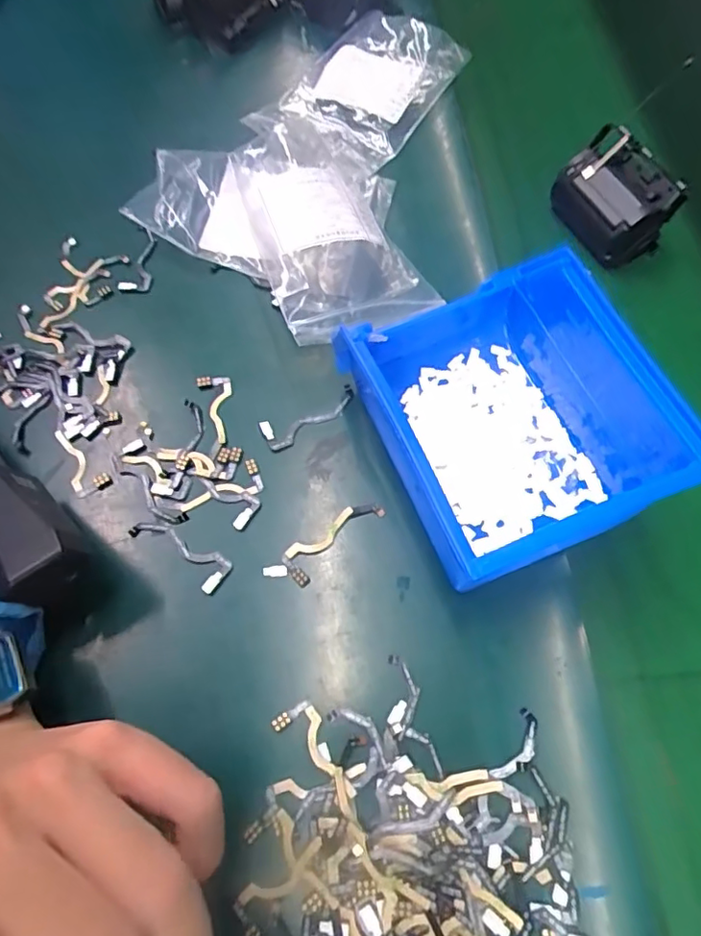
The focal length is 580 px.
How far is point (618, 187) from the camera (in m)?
0.333
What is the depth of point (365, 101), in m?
0.401
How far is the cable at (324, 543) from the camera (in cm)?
27.6
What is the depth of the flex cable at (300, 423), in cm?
30.4
